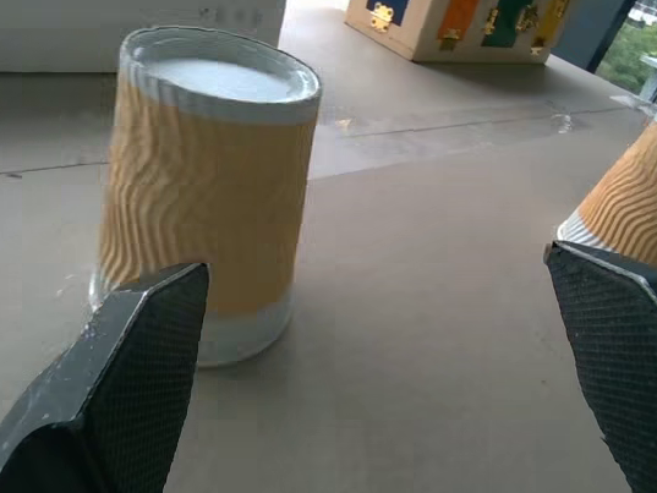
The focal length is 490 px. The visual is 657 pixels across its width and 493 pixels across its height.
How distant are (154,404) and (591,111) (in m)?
0.598

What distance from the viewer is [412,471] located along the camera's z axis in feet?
0.484

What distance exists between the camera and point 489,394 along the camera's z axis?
18.0cm

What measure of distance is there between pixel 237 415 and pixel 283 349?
0.105 ft

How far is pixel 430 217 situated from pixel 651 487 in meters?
0.214

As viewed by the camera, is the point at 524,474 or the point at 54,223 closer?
the point at 524,474

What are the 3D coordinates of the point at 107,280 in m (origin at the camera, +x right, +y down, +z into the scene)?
(-0.073, 0.011, 0.160)

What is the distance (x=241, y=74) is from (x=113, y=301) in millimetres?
90

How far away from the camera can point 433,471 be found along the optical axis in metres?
0.149

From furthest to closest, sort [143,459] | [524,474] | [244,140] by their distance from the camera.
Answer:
1. [524,474]
2. [244,140]
3. [143,459]

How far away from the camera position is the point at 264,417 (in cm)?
15.0

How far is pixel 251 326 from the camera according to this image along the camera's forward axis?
0.543 feet

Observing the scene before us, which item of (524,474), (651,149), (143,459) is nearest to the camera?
(143,459)

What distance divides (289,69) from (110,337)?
0.109m

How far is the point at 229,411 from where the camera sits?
0.488ft

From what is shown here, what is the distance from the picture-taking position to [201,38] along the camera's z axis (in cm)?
15.1

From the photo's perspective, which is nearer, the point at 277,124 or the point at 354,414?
the point at 277,124

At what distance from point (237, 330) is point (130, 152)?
0.066m

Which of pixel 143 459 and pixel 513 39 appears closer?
pixel 143 459

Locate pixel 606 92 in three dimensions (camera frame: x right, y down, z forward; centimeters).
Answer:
(37.6, -20.9, 63.9)

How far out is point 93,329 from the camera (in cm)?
7.1

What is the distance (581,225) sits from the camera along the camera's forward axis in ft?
0.881

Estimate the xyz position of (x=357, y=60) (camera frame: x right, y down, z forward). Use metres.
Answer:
(0.030, -0.186, 0.479)
